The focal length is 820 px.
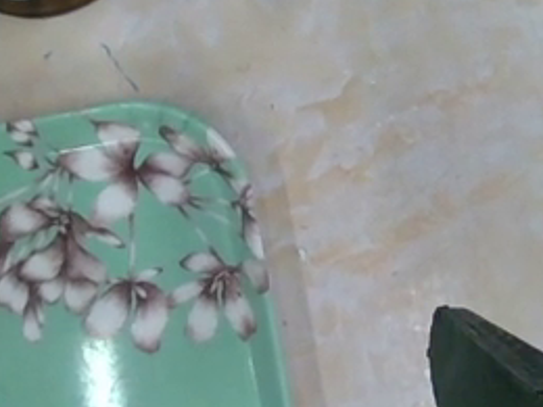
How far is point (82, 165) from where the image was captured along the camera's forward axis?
0.32 m

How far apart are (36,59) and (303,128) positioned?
0.11m

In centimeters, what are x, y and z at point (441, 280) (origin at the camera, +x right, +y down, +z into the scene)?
(6.5, 3.0, 31.7)

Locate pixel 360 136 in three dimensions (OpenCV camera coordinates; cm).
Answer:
(3.4, -2.6, 32.3)

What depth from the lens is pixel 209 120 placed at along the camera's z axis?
1.058 ft

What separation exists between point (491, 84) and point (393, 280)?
0.283ft

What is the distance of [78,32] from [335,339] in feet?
0.52

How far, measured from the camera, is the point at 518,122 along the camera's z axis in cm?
32.5

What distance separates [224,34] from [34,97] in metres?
0.08

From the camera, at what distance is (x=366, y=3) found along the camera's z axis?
1.080ft

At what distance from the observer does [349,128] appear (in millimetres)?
323

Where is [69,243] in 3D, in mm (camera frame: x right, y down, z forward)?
(-78, 15, 311)

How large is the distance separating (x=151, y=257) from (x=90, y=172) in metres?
0.04

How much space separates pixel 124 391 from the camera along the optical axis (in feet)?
1.00

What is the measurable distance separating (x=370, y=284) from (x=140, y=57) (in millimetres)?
127

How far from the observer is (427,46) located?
12.90 inches

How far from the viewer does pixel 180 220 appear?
313mm

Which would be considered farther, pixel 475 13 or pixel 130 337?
pixel 475 13

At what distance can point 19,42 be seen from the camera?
324mm
